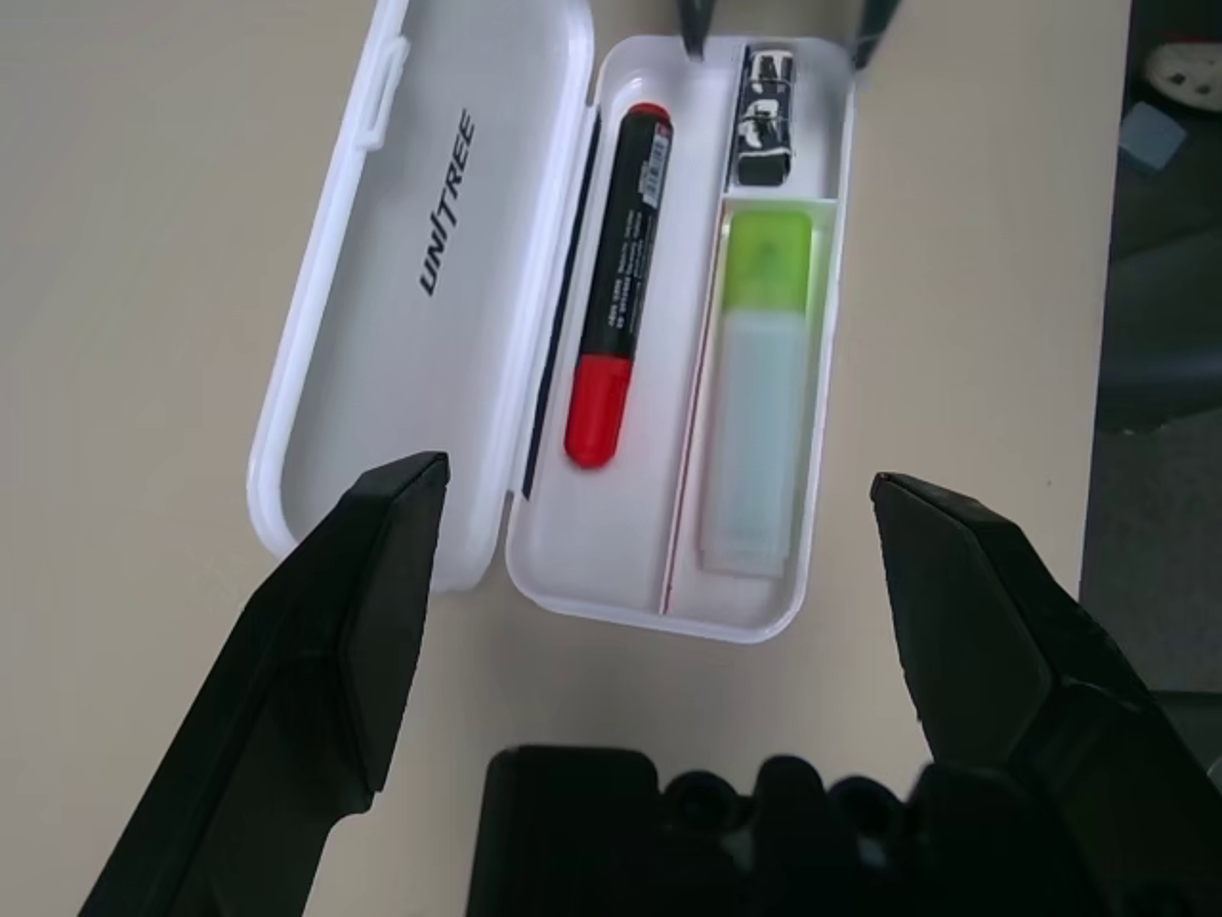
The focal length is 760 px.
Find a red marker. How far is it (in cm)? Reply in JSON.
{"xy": [642, 151], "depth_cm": 25.0}
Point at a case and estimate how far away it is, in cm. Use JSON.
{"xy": [440, 300], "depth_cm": 20.5}
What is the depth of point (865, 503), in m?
0.222
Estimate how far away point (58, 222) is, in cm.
29.8
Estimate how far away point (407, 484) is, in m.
0.107
